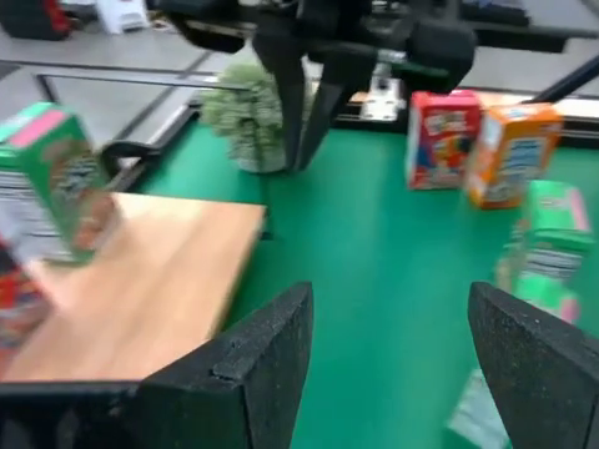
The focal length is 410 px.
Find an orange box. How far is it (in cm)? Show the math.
Location: (522, 126)
Opposite edges: (498, 208), (527, 103)
Size in pixels = sqrt((527 - 498)**2 + (208 - 103)**2) = 109 px
Physical size ~ 12.8 cm
Distance from the camera = focal length * physical size / size in pixels = 410 * 12.8 / 109 = 48.1 cm
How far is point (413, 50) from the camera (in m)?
0.234
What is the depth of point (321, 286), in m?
0.416
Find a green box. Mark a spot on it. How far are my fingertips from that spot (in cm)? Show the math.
Where the fingertips would meet: at (393, 299), depth ~ 11.0 cm
Green box: at (40, 168), depth ~ 31.0 cm
Forward = object depth - fingertip depth = 31.0 - 11.0 = 20.0 cm
Right of the fingertips ~ -25.4 cm
Down from the fingertips ~ -6.5 cm
Total distance = sqrt(forward**2 + right**2 + down**2) = sqrt(20.0**2 + (-25.4)**2 + (-6.5)**2) = 33.0 cm
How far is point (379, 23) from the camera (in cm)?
24.7
